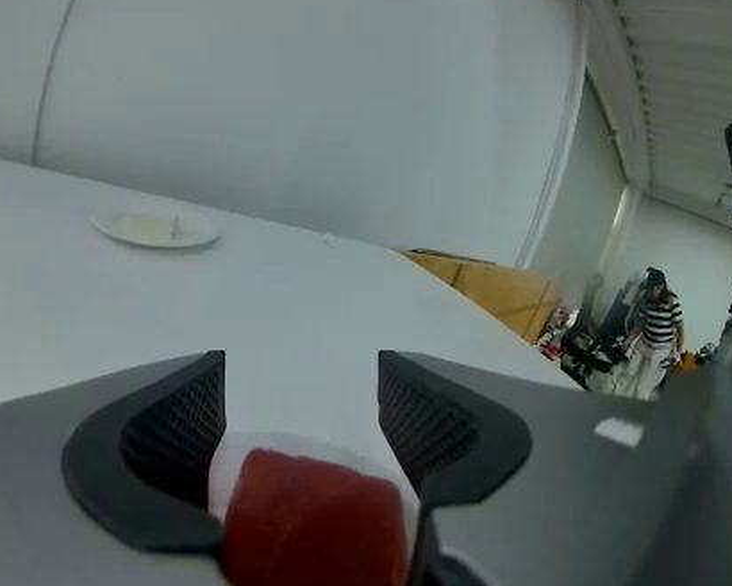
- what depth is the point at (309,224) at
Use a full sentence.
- The point at (309,224) is at a depth of 25.2 inches.
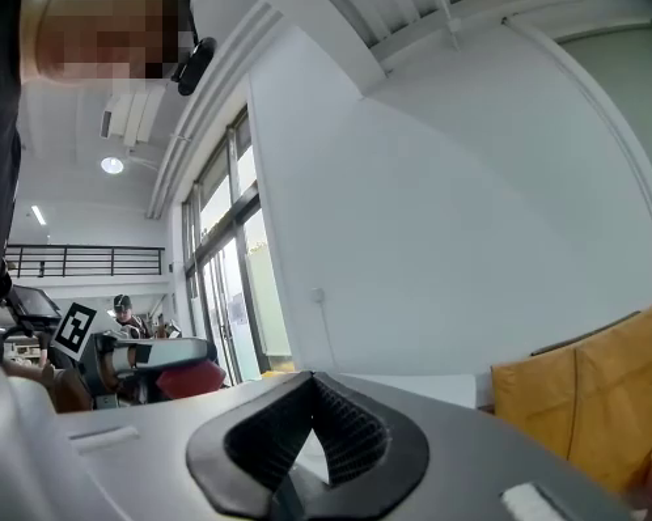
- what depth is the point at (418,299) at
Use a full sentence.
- The point at (418,299) is at a depth of 34.7 inches.
